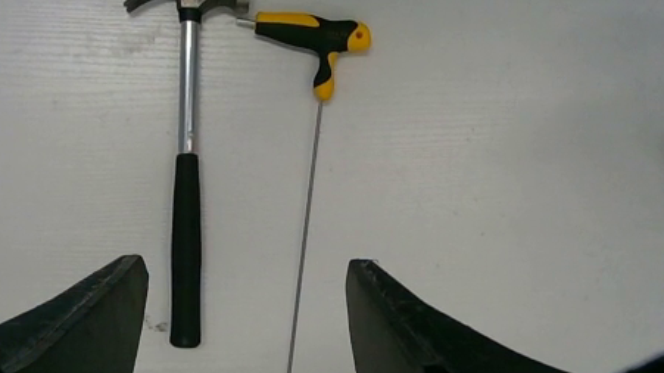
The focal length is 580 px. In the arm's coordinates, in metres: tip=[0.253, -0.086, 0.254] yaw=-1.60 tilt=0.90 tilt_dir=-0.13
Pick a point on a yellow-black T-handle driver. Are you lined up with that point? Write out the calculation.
Yellow-black T-handle driver: pixel (304, 31)
Spot straight below the gripper: (214, 232)
Gap right in the image ≈ 0.057 m
Gap up in the image ≈ 0.132 m
Image right, in the arm's axes = (cos(yaw), sin(yaw)) = (cos(-1.60), sin(-1.60)) = (-0.029, -1.000)
Image up, in the arm's axes = (-sin(yaw), cos(yaw)) = (1.000, -0.029)
Move = gap right × image right + gap up × image up = 0.057 × (-0.029, -1.000) + 0.132 × (1.000, -0.029) = (0.130, -0.061) m
Goal = tip + move = (0.253, -0.086) + (0.130, -0.061) = (0.383, -0.147) m
Distance to move = √(0.130² + (-0.061)²) = 0.144 m
Lined up (within 0.02 m)? 0.144 ≥ 0.02, so no
